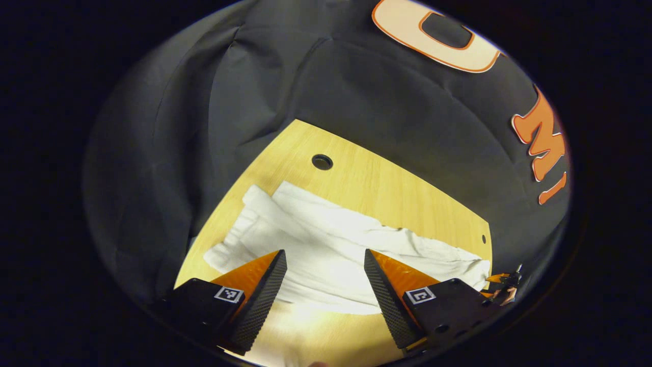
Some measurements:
Operator: How far is pixel (246, 171) from me, looking through this camera (m)?
Robot: about 0.301 metres
Operator: depth from camera for pixel (369, 189)
Measure in m.
Robot: about 0.388 metres
Operator: What distance separates pixel (434, 186) from the camera (m)?
Robot: about 0.517 metres
Operator: What's farther from the viewpoint: pixel (218, 285) or pixel (408, 197)?
Robot: pixel (408, 197)
Operator: Please report the distance between the lens and pixel (327, 309). Measure in m.
Robot: about 0.192 metres
Operator: i need the depth for pixel (376, 164)
Measure in m.
Robot: about 0.458 metres
Operator: How far does pixel (369, 189) sit from pixel (218, 285) (m)?
Robot: about 0.372 metres
Operator: I want to know how far pixel (408, 197) is from pixel (376, 164). Measure in m.
Robot: about 0.143 metres
